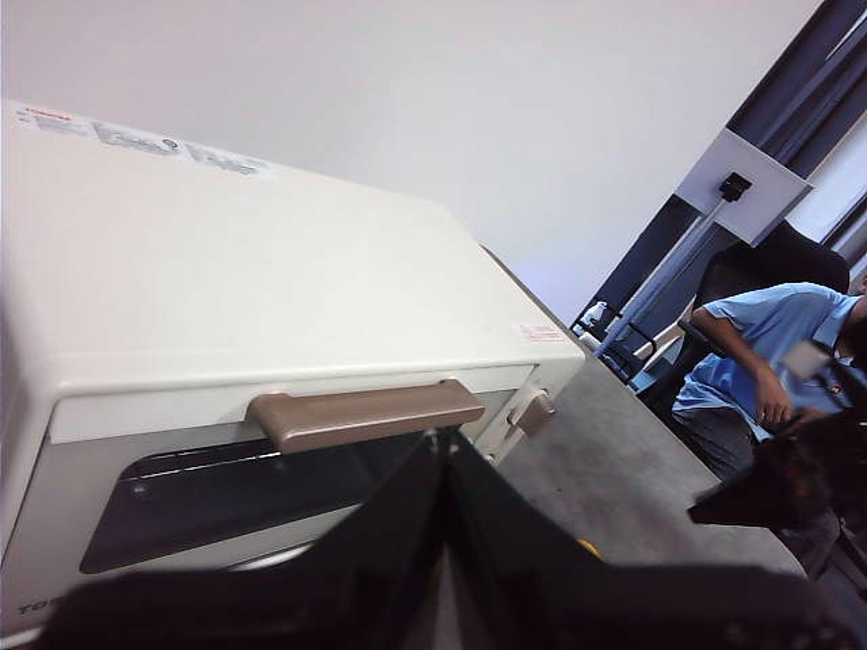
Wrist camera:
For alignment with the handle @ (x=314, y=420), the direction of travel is left.
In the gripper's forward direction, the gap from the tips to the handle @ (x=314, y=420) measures 129 millimeters.
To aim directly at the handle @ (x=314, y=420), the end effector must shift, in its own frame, down.
